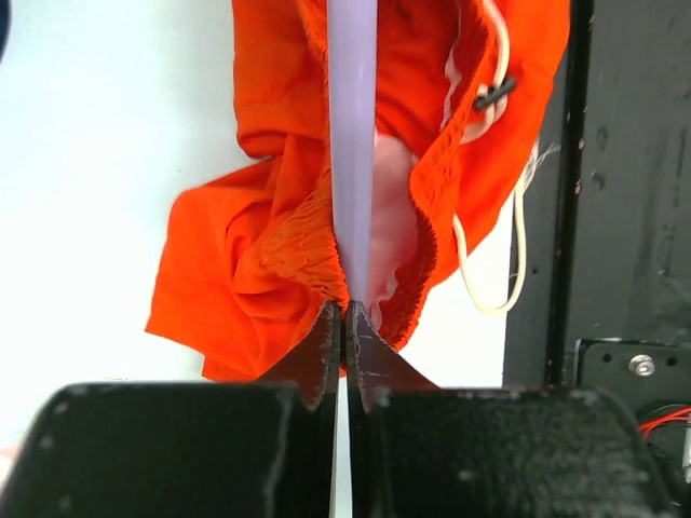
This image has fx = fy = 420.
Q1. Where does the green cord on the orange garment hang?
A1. The cord is off-white, not green, and it hangs in a loop on the right side of the garment.

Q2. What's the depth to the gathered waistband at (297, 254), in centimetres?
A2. About 16 centimeters.

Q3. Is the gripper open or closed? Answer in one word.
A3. Closed

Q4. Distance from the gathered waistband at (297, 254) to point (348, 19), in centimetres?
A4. Roughly 8 centimeters.

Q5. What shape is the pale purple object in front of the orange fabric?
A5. Long, straight and narrow

